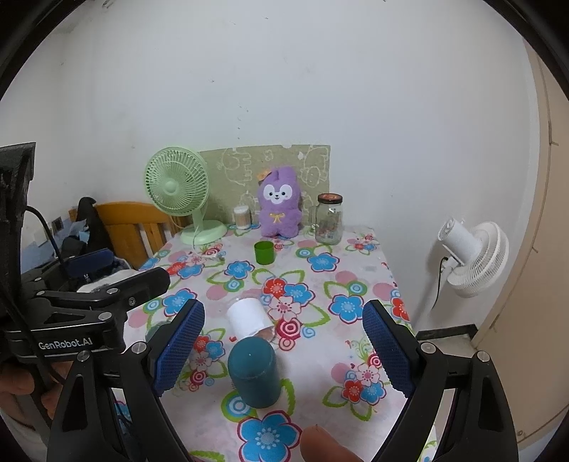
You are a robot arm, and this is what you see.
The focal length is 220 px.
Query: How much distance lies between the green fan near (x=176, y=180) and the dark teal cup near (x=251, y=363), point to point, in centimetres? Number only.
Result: 52.9
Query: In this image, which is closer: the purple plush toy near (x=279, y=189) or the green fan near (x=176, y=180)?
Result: green fan
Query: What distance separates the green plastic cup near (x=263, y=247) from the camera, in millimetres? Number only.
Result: 595
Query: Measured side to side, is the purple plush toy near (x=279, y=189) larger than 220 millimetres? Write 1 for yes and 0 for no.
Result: 0
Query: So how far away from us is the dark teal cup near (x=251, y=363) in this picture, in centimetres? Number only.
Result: 20.9
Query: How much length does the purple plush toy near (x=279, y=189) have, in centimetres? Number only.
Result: 22.6
